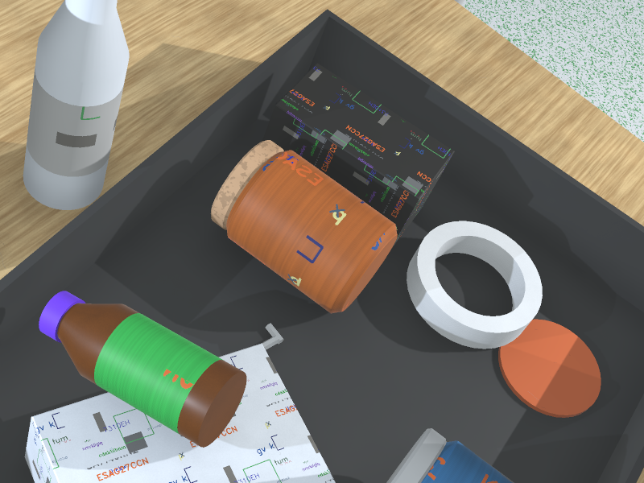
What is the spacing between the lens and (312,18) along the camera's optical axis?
102.0cm

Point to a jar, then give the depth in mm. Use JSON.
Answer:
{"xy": [303, 224], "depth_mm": 770}

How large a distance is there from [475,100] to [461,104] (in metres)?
0.128

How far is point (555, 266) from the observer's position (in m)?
0.917

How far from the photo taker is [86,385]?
73.0 centimetres

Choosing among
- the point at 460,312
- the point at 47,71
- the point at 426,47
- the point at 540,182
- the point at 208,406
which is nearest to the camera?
the point at 208,406

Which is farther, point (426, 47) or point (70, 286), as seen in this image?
point (426, 47)

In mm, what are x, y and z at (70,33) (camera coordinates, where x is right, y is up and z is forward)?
(-160, 132, 689)

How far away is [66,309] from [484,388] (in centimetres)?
32.6

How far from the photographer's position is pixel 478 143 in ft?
2.969

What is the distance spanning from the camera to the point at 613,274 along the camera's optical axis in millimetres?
908

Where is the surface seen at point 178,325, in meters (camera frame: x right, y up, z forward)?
(-0.103, -0.060, 0.777)

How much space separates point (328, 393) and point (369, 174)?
6.65 inches

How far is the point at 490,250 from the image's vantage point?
34.71 inches

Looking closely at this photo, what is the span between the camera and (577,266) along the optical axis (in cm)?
92.4

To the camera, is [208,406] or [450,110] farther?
[450,110]

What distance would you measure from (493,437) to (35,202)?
1.249 feet

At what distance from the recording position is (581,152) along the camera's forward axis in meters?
1.017
